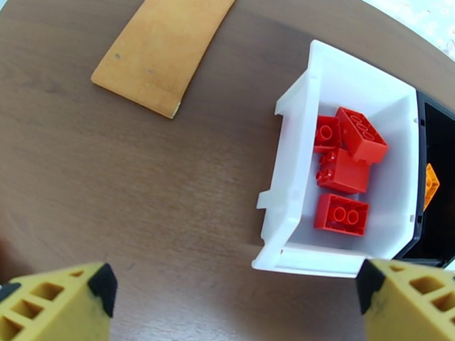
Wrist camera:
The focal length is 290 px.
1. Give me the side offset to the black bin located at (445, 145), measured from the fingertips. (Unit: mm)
Right 273 mm.
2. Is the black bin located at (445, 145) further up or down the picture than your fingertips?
Up.
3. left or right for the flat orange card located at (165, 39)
Left.
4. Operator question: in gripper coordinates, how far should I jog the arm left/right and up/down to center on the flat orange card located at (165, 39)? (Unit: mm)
Left 61 mm / up 57 mm.
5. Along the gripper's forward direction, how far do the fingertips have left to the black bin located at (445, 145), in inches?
About 7.6 in.
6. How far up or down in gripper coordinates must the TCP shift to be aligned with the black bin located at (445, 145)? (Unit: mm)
Down 46 mm.
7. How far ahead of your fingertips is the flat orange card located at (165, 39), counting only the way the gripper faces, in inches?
About 8.4 in.
